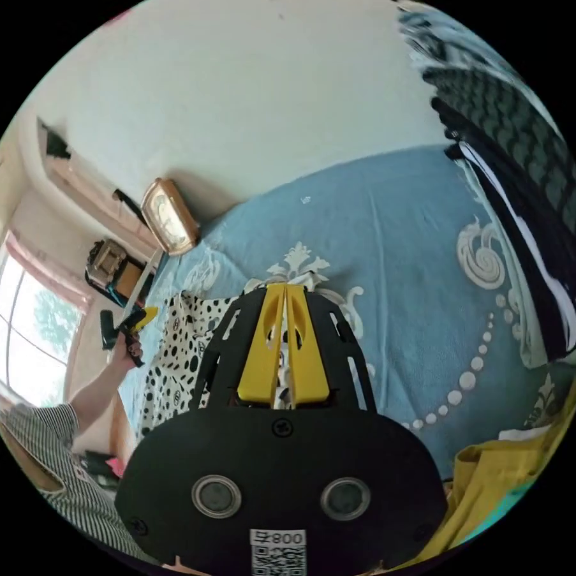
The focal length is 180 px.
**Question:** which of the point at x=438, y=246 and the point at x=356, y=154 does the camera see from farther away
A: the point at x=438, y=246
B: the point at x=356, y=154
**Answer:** B

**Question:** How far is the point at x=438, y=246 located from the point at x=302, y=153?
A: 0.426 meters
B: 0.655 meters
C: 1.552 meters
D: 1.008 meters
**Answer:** A

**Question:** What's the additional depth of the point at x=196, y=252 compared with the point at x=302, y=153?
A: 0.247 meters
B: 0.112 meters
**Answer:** A

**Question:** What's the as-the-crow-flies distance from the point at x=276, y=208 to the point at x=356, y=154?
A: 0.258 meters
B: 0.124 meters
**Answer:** A

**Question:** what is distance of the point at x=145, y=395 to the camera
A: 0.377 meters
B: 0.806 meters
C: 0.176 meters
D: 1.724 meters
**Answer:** A

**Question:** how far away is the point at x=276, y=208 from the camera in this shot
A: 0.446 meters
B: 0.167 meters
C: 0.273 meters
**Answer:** A

